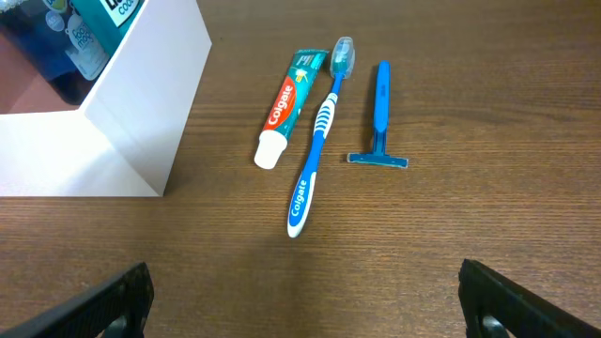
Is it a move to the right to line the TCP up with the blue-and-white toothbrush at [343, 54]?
yep
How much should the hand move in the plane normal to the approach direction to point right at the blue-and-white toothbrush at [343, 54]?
1.5 inches to the right / 2.0 inches up
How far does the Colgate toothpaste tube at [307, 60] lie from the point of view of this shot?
11.2 inches
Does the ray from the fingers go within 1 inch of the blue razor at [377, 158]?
nope
